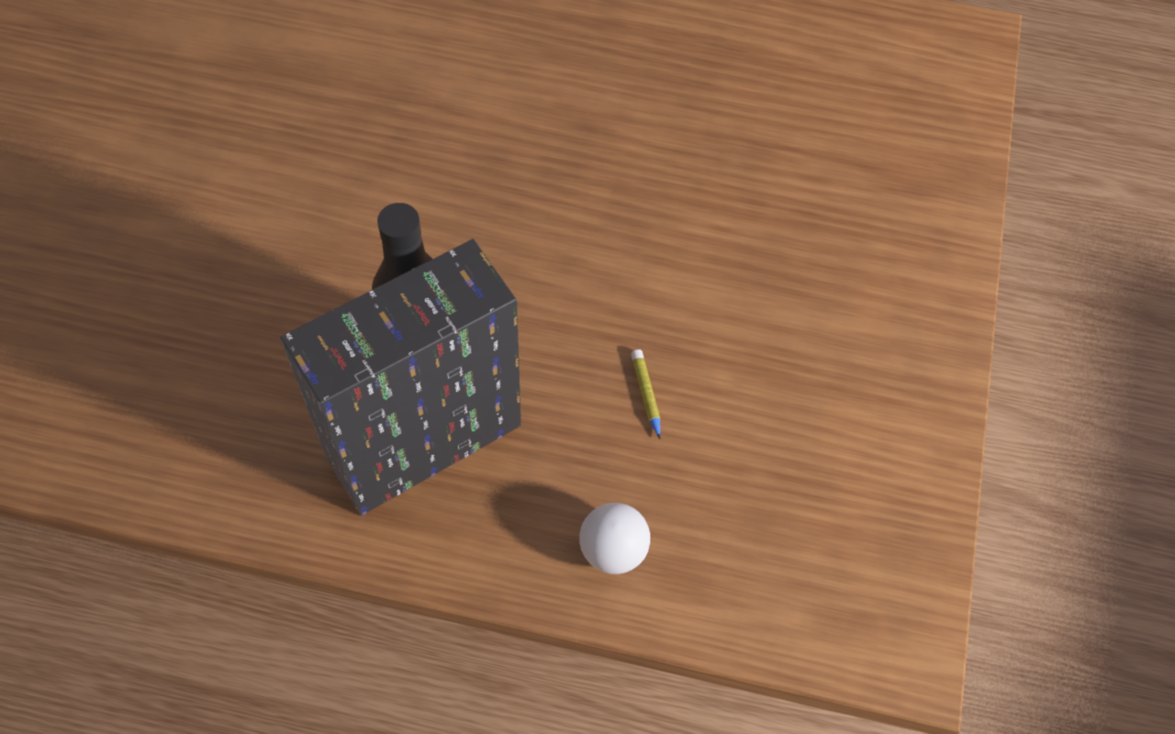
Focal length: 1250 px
Which is farther from the spot the photo was taken from, the pen at 646,390 or the box at 411,374?
(1) the pen
(2) the box
=> 1
What's the distance to point 347,399 from the camera position?
(1) 556 millimetres
(2) 863 millimetres
=> 2
Estimate the real-world distance between the box at 411,374 and the ball at 614,538.
(1) 379 millimetres
(2) 214 millimetres
(3) 121 millimetres
=> 2
How far off is the pen at 646,390 from point 1123,132?
(1) 2754 millimetres
(2) 5594 millimetres
(3) 667 millimetres
(4) 1356 millimetres
=> 4
Say how much deeper point 1156,491 sits than point 878,116.
(1) 527 millimetres
(2) 814 millimetres
=> 1
Report the depth value at the ball at 614,538.
(1) 262 millimetres
(2) 1889 millimetres
(3) 977 millimetres
(4) 506 millimetres
=> 3
